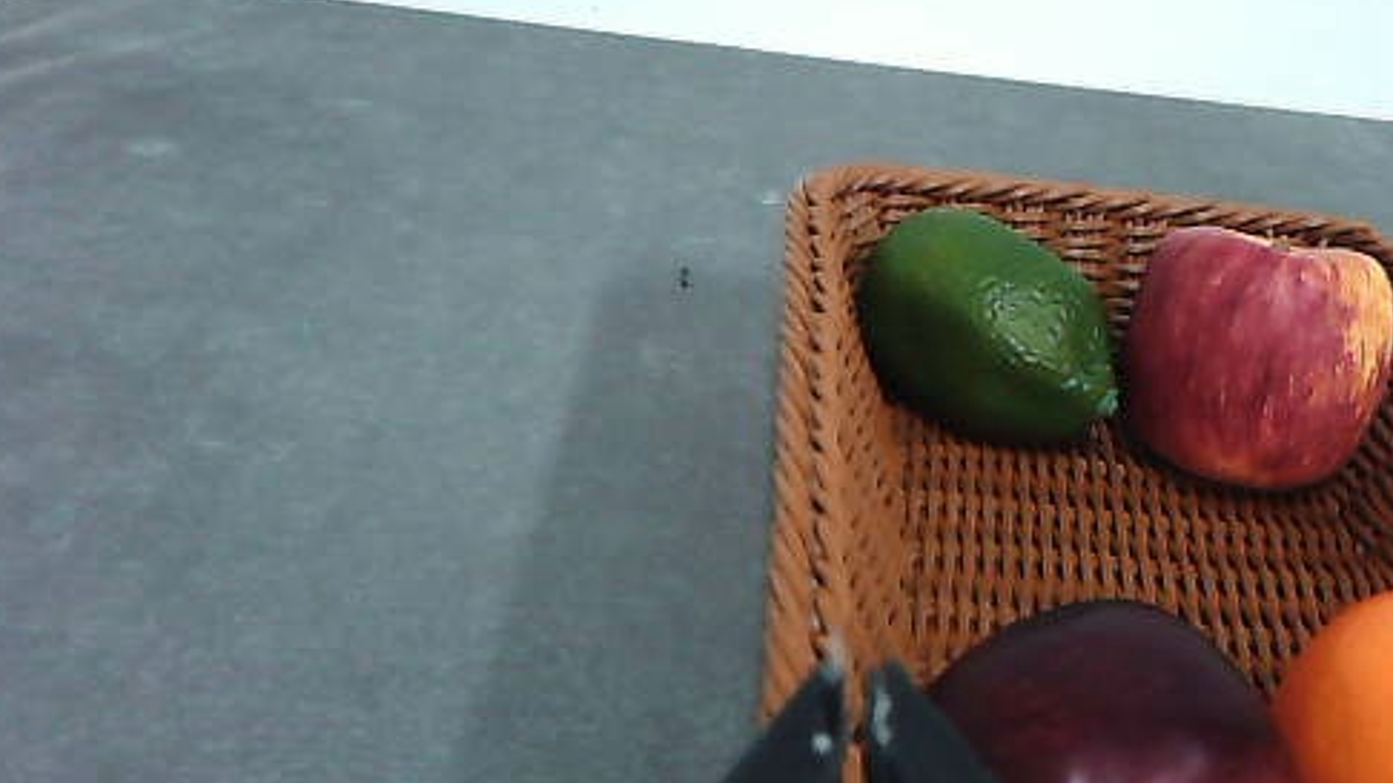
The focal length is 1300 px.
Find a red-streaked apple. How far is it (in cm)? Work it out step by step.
Pixel: (1253, 339)
Edge pixels: (1124, 339), (1384, 382)
Size in the image = √((1384 - 1124)² + (382 - 339)²) = 264 px
Physical size ≈ 6.9 cm
Distance = focal length · physical size / size in the image = 1300 · 6.9 / 264 = 34.0 cm
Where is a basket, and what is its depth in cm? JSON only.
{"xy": [924, 537], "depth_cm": 33.8}
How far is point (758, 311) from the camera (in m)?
0.458
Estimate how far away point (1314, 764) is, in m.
0.232
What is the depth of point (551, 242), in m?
0.482
